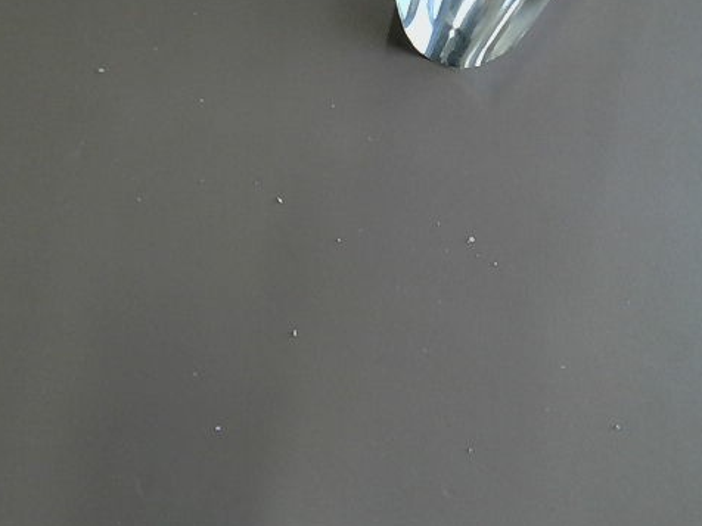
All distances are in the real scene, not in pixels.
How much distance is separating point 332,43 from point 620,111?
6.38 inches

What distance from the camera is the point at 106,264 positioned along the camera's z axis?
35.7 centimetres

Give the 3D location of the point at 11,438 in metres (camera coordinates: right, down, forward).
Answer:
(-0.168, 0.086, 0.348)

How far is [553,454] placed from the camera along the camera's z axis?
348 mm

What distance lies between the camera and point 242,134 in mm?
364

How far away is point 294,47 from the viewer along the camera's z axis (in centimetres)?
36.8

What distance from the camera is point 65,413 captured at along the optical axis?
35.0 centimetres

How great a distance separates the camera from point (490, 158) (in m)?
0.363

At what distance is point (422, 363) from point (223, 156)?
0.493 ft

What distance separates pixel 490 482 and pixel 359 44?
0.241 metres

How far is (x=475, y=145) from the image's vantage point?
0.363 meters

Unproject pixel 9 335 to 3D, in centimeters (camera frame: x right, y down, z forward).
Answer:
(-17.1, 3.6, 35.3)

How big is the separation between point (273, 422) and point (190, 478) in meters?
0.048

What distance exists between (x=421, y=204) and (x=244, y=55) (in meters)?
0.125

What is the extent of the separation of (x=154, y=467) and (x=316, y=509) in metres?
0.083

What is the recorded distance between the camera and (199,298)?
0.355 meters

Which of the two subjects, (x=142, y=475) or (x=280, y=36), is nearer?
(x=142, y=475)

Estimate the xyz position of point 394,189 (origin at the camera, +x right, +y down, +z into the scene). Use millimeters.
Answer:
(23, -39, 361)

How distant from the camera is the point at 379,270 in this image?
0.357m
